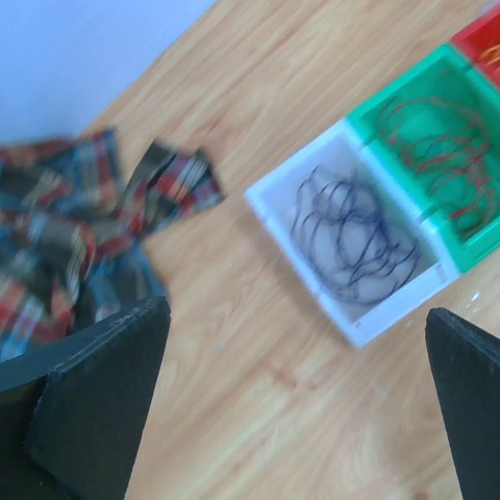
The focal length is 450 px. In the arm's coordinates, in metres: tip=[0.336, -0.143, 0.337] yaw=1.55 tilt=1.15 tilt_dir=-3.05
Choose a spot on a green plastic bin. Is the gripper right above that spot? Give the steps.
Green plastic bin: pixel (444, 77)
Where the gripper would land: (374, 354)
Gap right in the image: about 0.079 m
Gap up in the image: about 0.265 m
Image right, in the arm's axes = (cos(yaw), sin(yaw)) = (cos(1.55), sin(1.55)) = (0.021, 1.000)
Image up, in the arm's axes = (-sin(yaw), cos(yaw)) = (-1.000, 0.021)
Move = gap right * image right + gap up * image up = 0.079 * (0.021, 1.000) + 0.265 * (-1.000, 0.021) = (-0.263, 0.085) m
Goal = tip + move = (0.336, -0.143) + (-0.263, 0.085) = (0.073, -0.058) m
Distance to move = sqrt((-0.263)^2 + 0.085^2) = 0.276 m
Lined up (within 0.02 m)? 0.276 >= 0.02, so no
